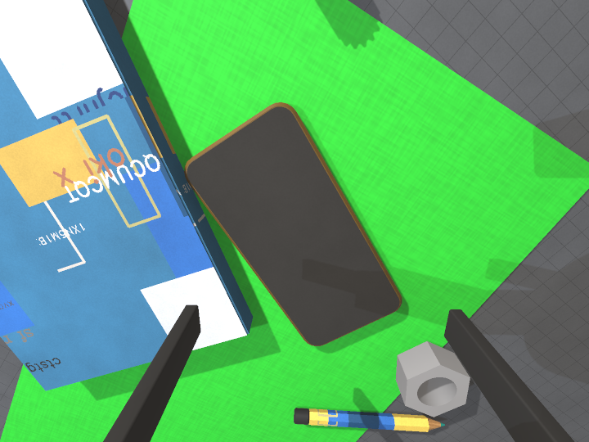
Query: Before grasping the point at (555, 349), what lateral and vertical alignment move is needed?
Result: 166 millimetres right, then 77 millimetres down
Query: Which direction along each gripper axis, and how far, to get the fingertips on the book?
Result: 114 millimetres left, then 29 millimetres up, then 53 millimetres forward
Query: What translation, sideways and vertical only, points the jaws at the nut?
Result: 84 millimetres right, then 104 millimetres down
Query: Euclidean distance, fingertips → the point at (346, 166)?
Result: approximately 85 millimetres
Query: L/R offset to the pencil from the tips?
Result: 39 millimetres right
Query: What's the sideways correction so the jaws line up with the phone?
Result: 11 millimetres left
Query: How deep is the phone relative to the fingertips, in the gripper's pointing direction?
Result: approximately 61 millimetres
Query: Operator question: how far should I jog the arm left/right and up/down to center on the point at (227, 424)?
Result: 64 millimetres left, then 153 millimetres down
